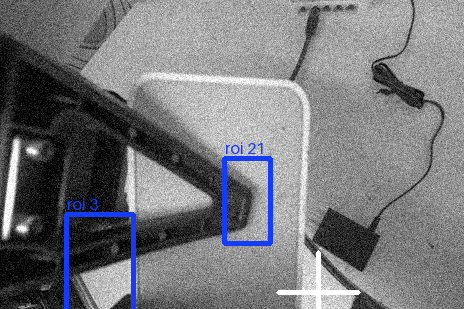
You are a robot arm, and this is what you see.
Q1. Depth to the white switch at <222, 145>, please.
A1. around 8.5 centimetres

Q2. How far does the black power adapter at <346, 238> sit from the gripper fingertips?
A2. around 14.8 centimetres

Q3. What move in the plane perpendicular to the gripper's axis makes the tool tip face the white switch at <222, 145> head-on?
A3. 0.6 centimetres left, then 6.0 centimetres up

